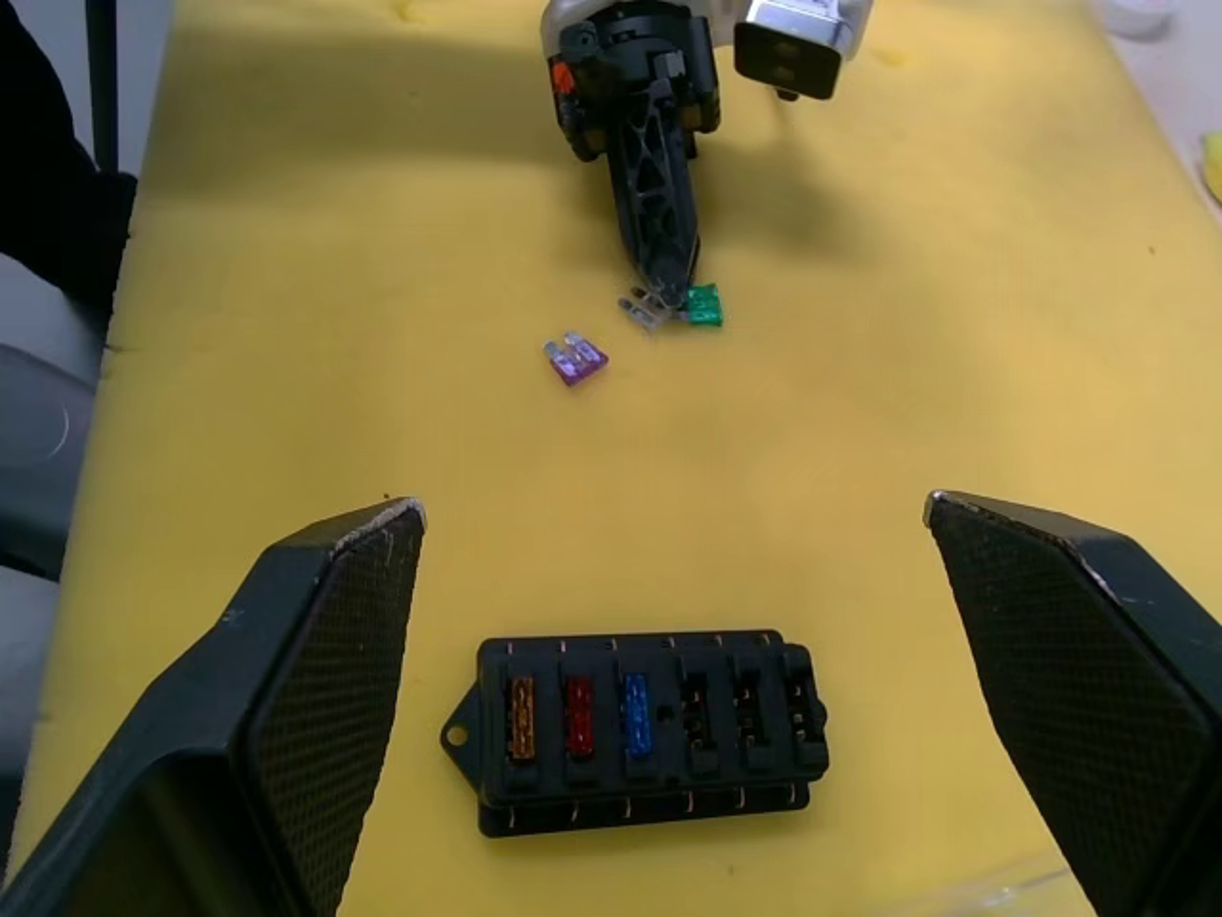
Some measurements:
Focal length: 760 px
- camera depth of the purple fuse at pixel column 575, row 356: 0.275 metres
- camera depth of the black fuse box at pixel column 650, row 736: 0.193 metres
- the black fuse box at pixel column 650, row 736 width estimate: 0.049 metres
